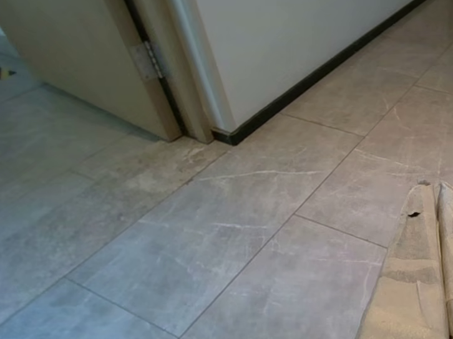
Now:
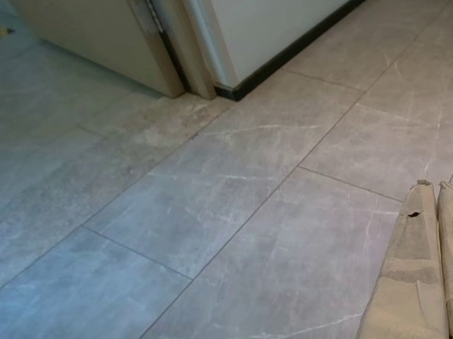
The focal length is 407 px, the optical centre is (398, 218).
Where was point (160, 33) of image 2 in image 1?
[159, 79]
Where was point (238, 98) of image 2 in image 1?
[235, 142]
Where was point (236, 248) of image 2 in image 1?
[227, 303]
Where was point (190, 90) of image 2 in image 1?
[187, 133]
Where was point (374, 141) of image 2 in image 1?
[372, 187]
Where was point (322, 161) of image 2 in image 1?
[319, 209]
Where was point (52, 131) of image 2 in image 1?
[43, 175]
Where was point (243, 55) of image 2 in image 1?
[242, 100]
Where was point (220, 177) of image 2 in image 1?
[213, 225]
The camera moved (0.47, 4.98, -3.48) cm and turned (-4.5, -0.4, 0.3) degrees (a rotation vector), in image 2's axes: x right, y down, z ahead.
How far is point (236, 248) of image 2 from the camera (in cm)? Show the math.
Same point in image 1: (227, 303)
Lens distortion: small
Without the rotation = (227, 303) rotated by (4.5, 0.4, -0.3) degrees = (233, 271)
Shift in y = 271 - 248 = 23 px
Pixels from centre = 271 - 218 = 53 px
Depth = (focal length * move down - pixels from centre * move ahead) / shift = (407 * 4.98 - 53 * (-3.48)) / 23 = (2026.86 - (-184.44)) / 23 = 2211.3 / 23 = 96.1 cm
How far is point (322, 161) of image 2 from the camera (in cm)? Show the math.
Same point in image 1: (319, 209)
Lens distortion: small
Without the rotation = (319, 209) rotated by (4.5, 0.4, -0.3) degrees = (321, 177)
Shift in y = 177 - 161 = 16 px
Pixels from centre = 177 - 218 = -41 px
Depth = (focal length * move down - pixels from centre * move ahead) / shift = (407 * 4.98 - (-41) * (-3.48)) / 16 = (2026.86 - 142.68) / 16 = 1884.18 / 16 = 117.8 cm
